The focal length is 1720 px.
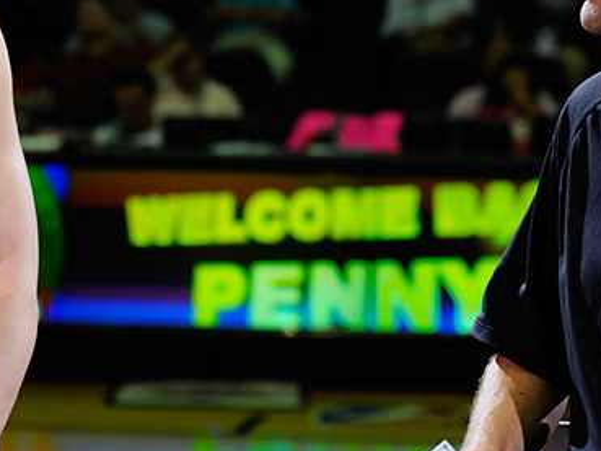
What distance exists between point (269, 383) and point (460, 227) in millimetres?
901

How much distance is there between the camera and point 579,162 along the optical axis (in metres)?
2.39

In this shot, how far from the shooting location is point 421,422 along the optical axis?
582 cm

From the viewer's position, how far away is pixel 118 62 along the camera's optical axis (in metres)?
7.98

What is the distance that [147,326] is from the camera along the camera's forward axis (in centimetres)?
621

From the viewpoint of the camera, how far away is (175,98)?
7756mm

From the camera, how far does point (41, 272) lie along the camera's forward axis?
246 inches

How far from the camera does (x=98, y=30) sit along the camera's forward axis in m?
8.24

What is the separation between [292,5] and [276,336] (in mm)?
3319

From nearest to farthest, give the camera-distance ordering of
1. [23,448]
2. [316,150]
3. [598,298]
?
[598,298] < [23,448] < [316,150]

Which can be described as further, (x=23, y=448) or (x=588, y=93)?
(x=23, y=448)

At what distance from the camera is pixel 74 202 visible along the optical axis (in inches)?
246

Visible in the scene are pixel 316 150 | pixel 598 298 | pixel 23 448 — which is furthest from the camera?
pixel 316 150

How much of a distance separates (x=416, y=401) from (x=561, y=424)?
3.70 m

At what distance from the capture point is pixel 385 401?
6139 mm

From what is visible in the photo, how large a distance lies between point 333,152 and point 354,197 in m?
0.27

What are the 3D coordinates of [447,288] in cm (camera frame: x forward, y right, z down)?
(604, 51, 22)

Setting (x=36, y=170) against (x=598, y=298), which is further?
(x=36, y=170)

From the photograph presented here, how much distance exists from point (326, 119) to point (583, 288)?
486 cm

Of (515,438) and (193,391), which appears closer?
(515,438)

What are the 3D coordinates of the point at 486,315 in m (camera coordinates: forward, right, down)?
(2.47, 0.27, 0.13)

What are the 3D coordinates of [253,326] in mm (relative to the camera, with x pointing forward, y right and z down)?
(6144, -169, 360)

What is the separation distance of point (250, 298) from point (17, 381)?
3.87 m
